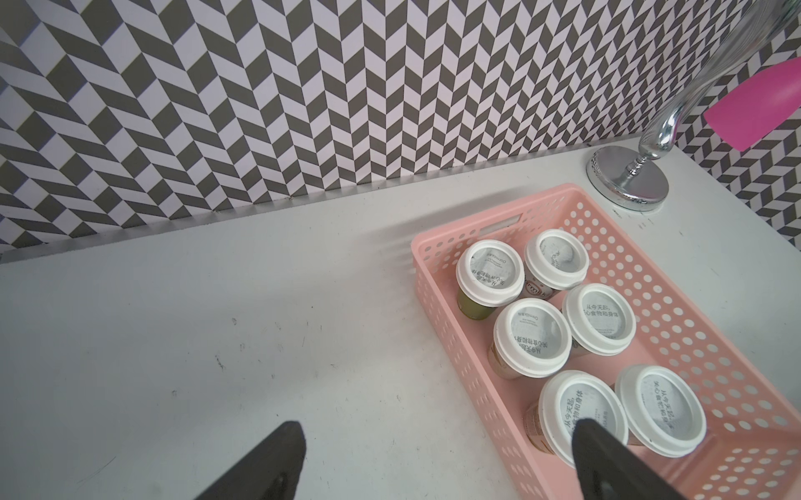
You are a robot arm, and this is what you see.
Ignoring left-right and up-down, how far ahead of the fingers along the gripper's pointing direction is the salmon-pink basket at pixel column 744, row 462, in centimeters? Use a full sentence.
For the fingertips to be even with the salmon-pink basket at pixel column 744, row 462, the arm must advance 9.8 cm.
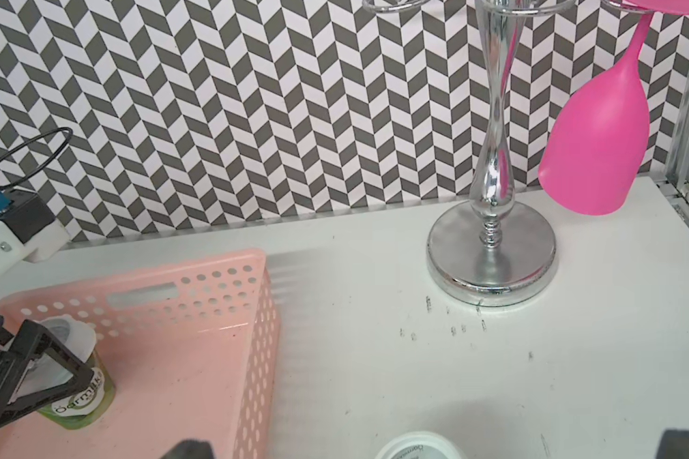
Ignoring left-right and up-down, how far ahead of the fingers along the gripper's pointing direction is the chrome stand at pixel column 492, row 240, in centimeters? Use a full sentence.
For the fingertips to be even with the chrome stand at pixel column 492, row 240, the arm must advance 36.6 cm.
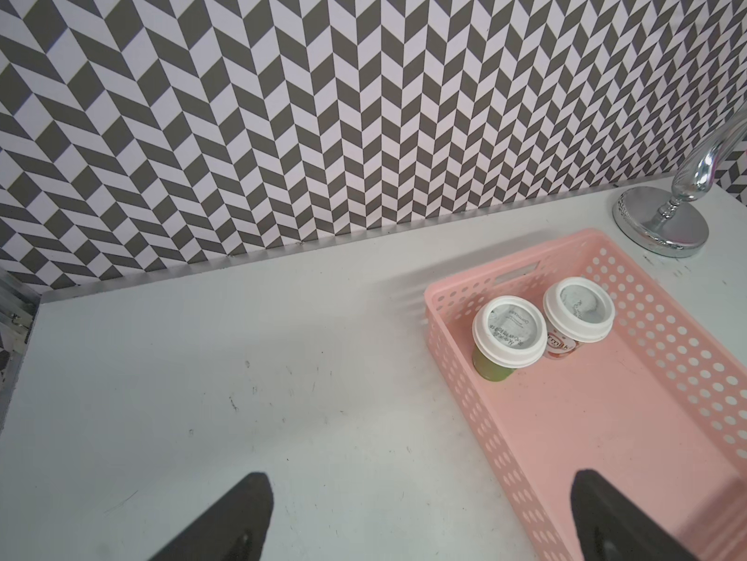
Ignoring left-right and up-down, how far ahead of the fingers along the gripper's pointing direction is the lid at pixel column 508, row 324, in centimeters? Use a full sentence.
For the fingertips to be even with the lid at pixel column 508, row 324, the arm must advance 21.3 cm.
